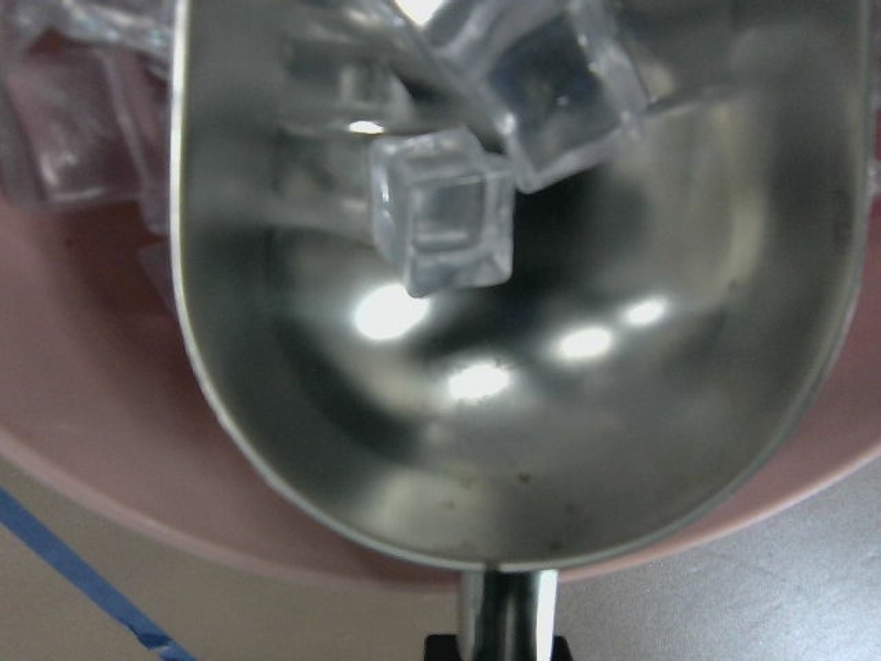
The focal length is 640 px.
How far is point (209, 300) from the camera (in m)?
0.096
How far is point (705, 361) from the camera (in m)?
0.108
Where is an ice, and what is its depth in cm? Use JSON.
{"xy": [442, 192], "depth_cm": 10.8}
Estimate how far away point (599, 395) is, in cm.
11.4
